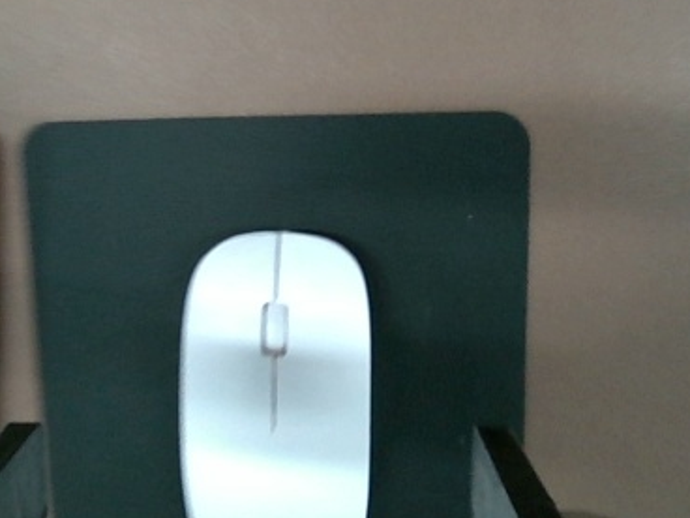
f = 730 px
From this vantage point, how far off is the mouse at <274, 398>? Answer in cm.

~23.0 cm

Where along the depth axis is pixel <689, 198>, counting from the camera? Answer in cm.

~22.7 cm

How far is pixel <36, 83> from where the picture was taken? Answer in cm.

~22.5 cm

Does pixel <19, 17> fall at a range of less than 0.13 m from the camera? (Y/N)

N

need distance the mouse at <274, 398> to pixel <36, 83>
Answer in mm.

~126 mm

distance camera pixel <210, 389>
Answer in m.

~0.230 m

